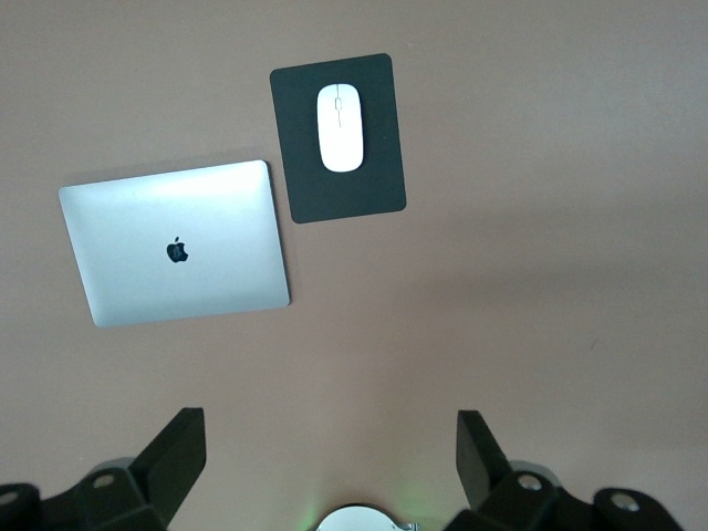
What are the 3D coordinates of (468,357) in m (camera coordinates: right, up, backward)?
(0.170, -0.134, -0.655)

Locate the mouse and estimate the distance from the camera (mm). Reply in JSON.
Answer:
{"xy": [341, 133], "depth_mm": 569}

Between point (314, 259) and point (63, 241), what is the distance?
1.219ft

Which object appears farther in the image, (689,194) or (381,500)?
(381,500)

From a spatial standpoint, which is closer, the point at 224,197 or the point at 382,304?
the point at 224,197

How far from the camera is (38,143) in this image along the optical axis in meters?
0.596

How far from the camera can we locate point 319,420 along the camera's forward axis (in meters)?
0.683

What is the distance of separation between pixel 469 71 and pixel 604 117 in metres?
0.195

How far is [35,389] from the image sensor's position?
68.0 cm

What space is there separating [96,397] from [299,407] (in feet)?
1.069

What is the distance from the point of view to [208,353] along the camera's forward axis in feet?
2.167

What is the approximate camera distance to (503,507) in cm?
9.5

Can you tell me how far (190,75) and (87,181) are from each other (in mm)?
213

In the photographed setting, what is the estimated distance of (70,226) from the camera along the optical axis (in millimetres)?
614

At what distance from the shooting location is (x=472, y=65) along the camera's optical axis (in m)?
0.564

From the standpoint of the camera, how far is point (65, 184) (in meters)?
0.607

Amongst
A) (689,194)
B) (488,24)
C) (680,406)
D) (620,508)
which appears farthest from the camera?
(680,406)

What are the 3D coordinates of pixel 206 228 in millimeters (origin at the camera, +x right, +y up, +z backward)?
(-215, 59, -608)
